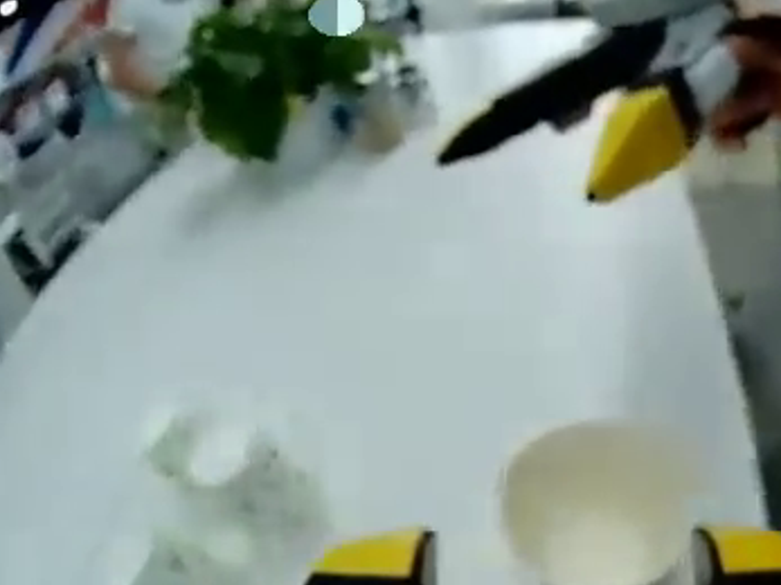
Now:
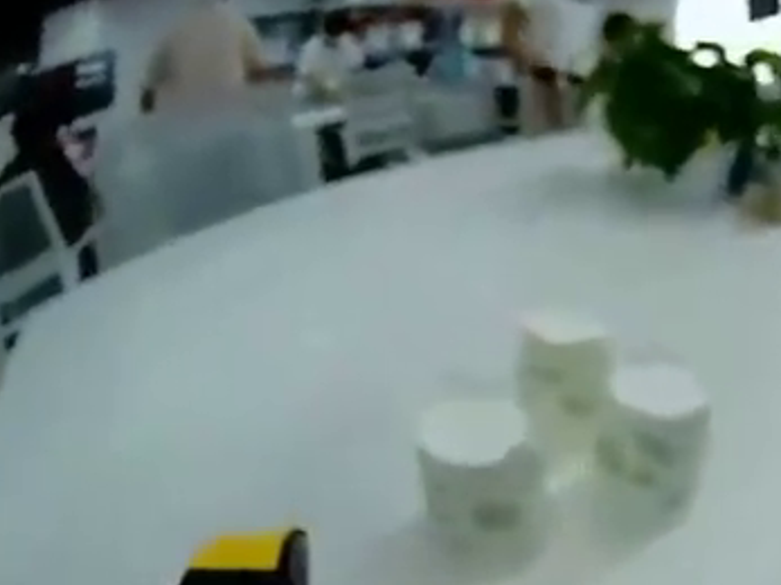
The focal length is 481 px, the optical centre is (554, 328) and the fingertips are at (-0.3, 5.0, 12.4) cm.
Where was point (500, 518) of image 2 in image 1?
out of view
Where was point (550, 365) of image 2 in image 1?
[165, 462]
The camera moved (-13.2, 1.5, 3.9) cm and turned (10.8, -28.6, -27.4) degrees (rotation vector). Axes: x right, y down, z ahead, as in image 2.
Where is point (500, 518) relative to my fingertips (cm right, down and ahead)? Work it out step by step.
Same point in image 1: out of view, so can't triangulate
Depth by eye ≈ 19.9 cm
Right of the camera ≈ -2.4 cm
Down from the camera ≈ 8.4 cm
Offset = (right, down, depth) - fingertips = (-2.4, 8.4, 19.9) - (-0.3, 5.0, 12.4) = (-2.1, 3.4, 7.5) cm
Between the fingers? no
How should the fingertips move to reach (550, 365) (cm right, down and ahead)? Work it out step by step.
Same point in image 1: (165, 462)
Lens distortion: too large to triangulate
Depth by eye ≈ 26.0 cm
Right of the camera = (x - centre x) × depth / focal length = (550 - 554) × 26.0 / 481 = -0.2 cm
Down from the camera = (y - centre y) × depth / focal length = (365 - 328) × 26.0 / 481 = 2.0 cm
Offset = (right, down, depth) - fingertips = (-0.2, 2.0, 26.0) - (-0.3, 5.0, 12.4) = (0.1, -3.0, 13.6) cm
Between the fingers? no
